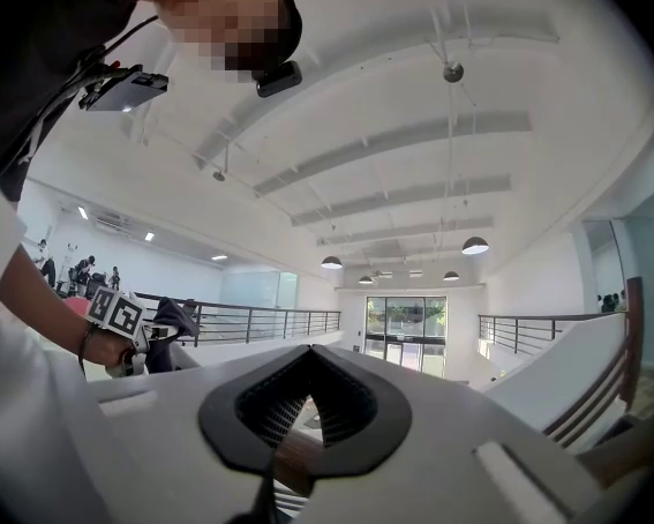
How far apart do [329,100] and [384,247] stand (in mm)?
4582

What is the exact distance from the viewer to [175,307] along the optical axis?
0.912 feet

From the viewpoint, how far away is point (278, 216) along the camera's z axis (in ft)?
14.387

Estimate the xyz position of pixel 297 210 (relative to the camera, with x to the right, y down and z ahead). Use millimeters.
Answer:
(-759, -1322, 4342)

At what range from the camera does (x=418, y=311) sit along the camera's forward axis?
6.198 metres

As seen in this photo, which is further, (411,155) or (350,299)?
(350,299)

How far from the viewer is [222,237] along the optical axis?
9.983 feet

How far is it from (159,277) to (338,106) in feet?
23.115

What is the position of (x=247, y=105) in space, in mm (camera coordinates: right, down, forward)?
(-960, -1988, 1639)

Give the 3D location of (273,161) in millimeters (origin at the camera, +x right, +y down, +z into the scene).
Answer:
(-920, -1809, 2786)

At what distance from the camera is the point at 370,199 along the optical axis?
147.12 inches

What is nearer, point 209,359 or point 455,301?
point 209,359

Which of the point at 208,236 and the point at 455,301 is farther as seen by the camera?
the point at 455,301

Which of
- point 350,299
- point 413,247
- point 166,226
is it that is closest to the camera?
point 166,226

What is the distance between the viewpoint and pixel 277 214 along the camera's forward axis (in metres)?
4.316

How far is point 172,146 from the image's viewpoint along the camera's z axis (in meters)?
1.902

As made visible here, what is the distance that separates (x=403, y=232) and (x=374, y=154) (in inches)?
104.74

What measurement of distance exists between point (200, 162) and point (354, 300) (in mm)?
6697

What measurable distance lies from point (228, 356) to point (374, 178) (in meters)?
4.386

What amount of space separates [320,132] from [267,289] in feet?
16.363

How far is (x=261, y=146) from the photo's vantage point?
2.421 metres

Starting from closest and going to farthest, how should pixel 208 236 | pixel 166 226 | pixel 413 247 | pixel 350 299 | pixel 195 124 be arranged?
pixel 195 124 < pixel 166 226 < pixel 208 236 < pixel 413 247 < pixel 350 299

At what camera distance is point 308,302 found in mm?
5626
